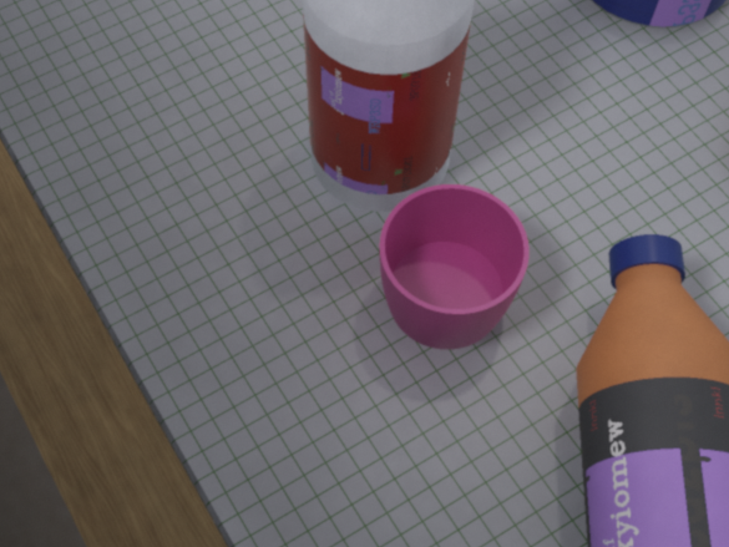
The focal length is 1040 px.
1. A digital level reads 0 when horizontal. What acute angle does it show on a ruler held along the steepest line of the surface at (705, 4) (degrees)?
90
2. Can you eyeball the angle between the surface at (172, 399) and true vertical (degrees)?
90
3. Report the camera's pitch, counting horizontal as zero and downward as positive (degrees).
62
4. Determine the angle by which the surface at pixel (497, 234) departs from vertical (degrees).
5
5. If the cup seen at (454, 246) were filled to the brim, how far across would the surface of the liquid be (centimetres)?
5.7
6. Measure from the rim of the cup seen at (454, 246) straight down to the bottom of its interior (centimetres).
3.9
